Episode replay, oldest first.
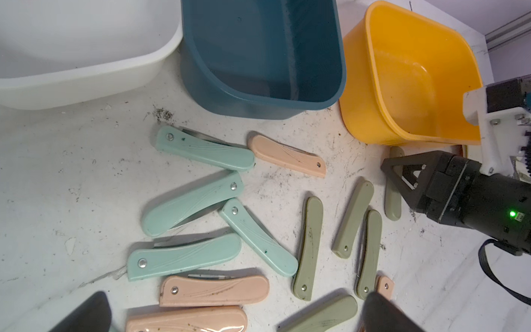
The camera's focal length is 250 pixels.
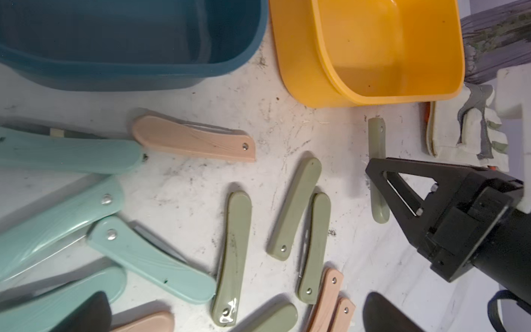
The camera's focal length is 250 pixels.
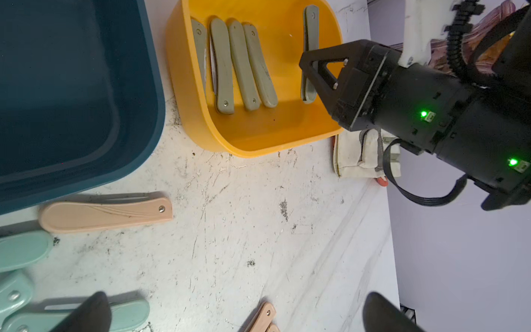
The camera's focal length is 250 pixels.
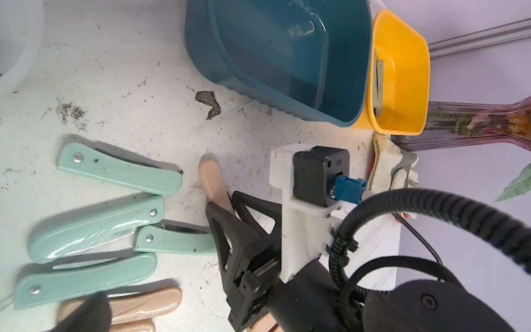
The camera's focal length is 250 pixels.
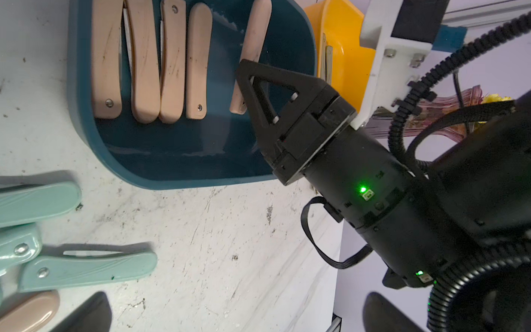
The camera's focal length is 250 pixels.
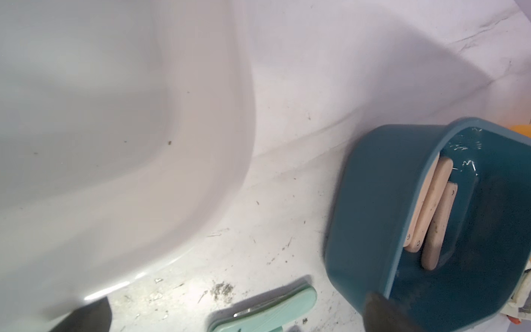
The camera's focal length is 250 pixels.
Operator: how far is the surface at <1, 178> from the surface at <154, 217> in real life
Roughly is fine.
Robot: around 73 mm
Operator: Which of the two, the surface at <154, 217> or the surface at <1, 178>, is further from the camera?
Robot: the surface at <154, 217>
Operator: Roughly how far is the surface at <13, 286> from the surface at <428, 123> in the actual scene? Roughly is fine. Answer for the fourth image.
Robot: around 649 mm
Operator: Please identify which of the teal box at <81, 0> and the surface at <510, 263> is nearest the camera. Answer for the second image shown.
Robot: the teal box at <81, 0>
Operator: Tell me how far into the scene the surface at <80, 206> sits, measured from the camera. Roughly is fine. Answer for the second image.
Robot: around 144 mm
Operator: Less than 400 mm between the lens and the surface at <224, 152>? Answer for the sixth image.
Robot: yes
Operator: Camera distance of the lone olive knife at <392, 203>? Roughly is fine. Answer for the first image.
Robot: around 357 mm
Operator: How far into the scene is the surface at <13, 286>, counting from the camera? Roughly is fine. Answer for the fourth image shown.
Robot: around 156 mm
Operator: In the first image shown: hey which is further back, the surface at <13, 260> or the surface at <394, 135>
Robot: the surface at <394, 135>
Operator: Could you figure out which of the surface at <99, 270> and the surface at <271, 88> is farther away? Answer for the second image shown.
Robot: the surface at <271, 88>
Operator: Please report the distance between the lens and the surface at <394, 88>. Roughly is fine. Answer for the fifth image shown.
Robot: around 190 mm
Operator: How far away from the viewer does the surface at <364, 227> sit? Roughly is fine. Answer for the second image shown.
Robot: around 309 mm
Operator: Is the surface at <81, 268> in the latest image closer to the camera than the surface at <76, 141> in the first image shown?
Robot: yes
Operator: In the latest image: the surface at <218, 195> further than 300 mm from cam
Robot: no
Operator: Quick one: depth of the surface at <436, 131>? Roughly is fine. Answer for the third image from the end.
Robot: around 537 mm
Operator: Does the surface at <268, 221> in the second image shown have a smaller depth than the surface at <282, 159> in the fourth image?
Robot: no
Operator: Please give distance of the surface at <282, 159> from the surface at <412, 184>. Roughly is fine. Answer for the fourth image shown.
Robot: around 568 mm
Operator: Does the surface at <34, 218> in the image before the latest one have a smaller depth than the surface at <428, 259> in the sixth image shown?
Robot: yes
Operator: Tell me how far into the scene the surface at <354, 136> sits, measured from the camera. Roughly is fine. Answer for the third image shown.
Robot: around 472 mm
